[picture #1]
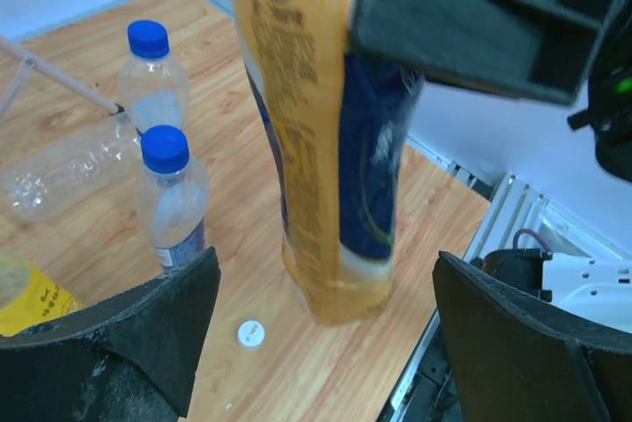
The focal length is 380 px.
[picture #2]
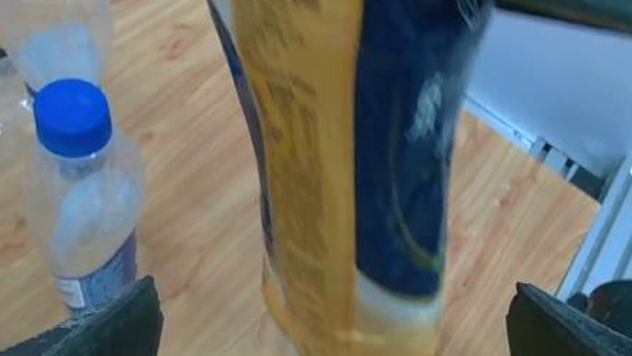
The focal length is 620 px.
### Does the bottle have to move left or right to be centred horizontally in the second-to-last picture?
right

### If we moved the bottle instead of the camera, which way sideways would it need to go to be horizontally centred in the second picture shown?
right

